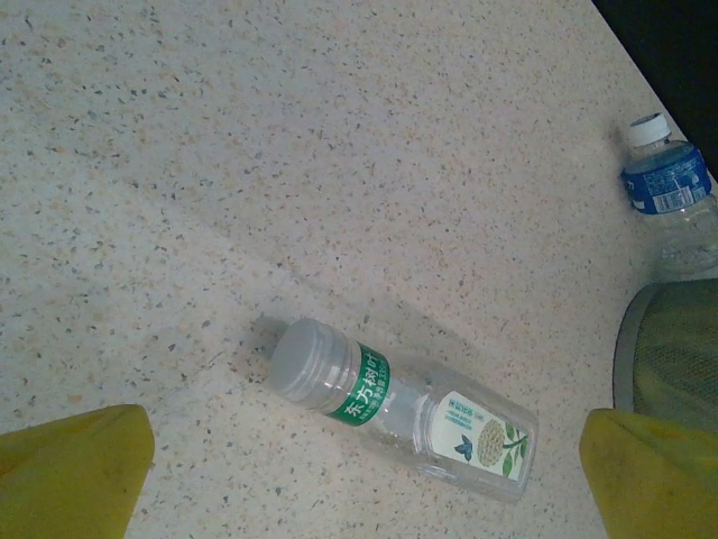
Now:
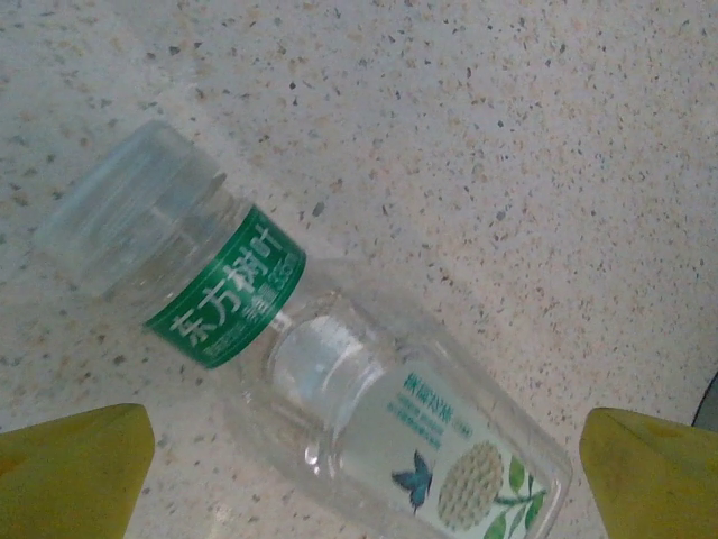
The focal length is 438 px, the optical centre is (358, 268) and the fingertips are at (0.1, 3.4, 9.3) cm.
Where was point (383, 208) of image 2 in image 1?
[398, 305]
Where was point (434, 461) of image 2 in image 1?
[471, 436]
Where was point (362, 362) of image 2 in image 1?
[428, 401]
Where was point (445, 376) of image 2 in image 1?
[465, 394]
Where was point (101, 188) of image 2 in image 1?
[310, 364]
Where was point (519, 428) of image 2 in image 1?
[505, 407]
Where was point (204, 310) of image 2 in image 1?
[359, 400]
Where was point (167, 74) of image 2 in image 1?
[279, 278]
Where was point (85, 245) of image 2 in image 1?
[304, 389]
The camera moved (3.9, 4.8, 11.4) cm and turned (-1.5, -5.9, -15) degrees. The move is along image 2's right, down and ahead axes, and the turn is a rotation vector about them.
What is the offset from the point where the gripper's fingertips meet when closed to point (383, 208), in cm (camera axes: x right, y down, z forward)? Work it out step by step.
Match in image 1: (398, 305)
Lens distortion: small
Corrected for the turn = (398, 305) rotated by (1.5, 5.9, 15) degrees = (434, 309)
Disparity in y = 309 − 208 = 101 px
Pixels from centre = 309 − 268 = 41 px
Depth = (focal length × move down − pixels from centre × move ahead) / disparity = (438 × 4.8 − 41 × 11.4) / 101 = (2102.4 − 467.4) / 101 = 1635 / 101 = 16.2 cm
Right of the camera = (x − centre x) × depth / focal length = (383 − 358) × 16.2 / 438 = 0.9 cm
Down from the camera = (y − centre y) × depth / focal length = (208 − 268) × 16.2 / 438 = -2.2 cm
Offset = (right, down, depth) − fingertips = (0.9, -2.2, 16.2) − (0.1, 3.4, 9.3) = (0.8, -5.6, 6.9) cm
Between the fingers? no
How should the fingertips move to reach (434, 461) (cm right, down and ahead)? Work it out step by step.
Match in image 1: (471, 436)
Lens distortion: small, but the parallax is too slight for a reliable depth
Estimated depth ≈ 11.0 cm
Right of the camera = (x − centre x) × depth / focal length = (434 − 358) × 11.0 / 438 = 1.9 cm
Down from the camera = (y − centre y) × depth / focal length = (461 − 268) × 11.0 / 438 = 4.8 cm
Offset = (right, down, depth) − fingertips = (1.9, 4.8, 11.0) − (0.1, 3.4, 9.3) = (1.8, 1.4, 1.7) cm
Between the fingers? no
